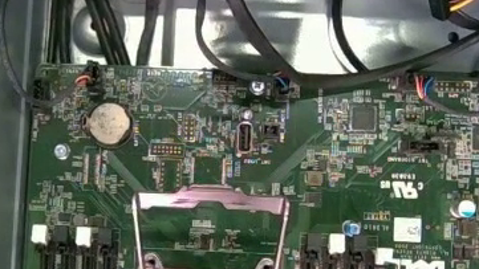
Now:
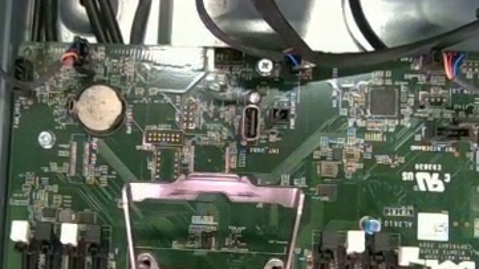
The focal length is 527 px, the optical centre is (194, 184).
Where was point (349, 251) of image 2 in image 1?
[331, 251]
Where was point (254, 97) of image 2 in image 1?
[247, 114]
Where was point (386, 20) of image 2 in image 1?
[368, 43]
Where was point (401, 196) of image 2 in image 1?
[379, 202]
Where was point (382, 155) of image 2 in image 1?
[362, 166]
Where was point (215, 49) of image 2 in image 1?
[213, 71]
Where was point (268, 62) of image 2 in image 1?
[260, 83]
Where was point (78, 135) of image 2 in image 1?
[91, 148]
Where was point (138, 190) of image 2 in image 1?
[145, 199]
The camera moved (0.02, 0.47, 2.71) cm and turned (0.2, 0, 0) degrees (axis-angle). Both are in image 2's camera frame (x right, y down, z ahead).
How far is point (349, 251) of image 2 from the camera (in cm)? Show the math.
Same point in image 1: (331, 251)
Lens distortion: small
Corrected for the turn = (331, 251) rotated by (-0.2, 0, 0) degrees = (331, 253)
Shift in x = 331 − 349 = -18 px
Pixels from centre = 331 − 194 = 137 px
Depth = (focal length × move right − pixels from centre × move ahead) ÷ shift = (527 × 0.02 − 137 × 2.71) ÷ (-18) = (10.54 − 371.27) ÷ (-18) = -360.73 ÷ (-18) = 20.0 cm
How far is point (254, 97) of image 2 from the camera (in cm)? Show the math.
Same point in image 1: (247, 114)
Lens distortion: small
Corrected for the turn = (247, 114) rotated by (-0.2, 0, 0) degrees = (247, 116)
Shift in y = 116 − 97 = 19 px
Pixels from centre = 116 − 184 = -68 px
Depth = (focal length × move down − pixels from centre × move ahead) ÷ shift = (527 × 0.47 − (-68) × 2.71) ÷ 19 = (247.69 − (-184.28)) ÷ 19 = 431.97 ÷ 19 = 22.7 cm
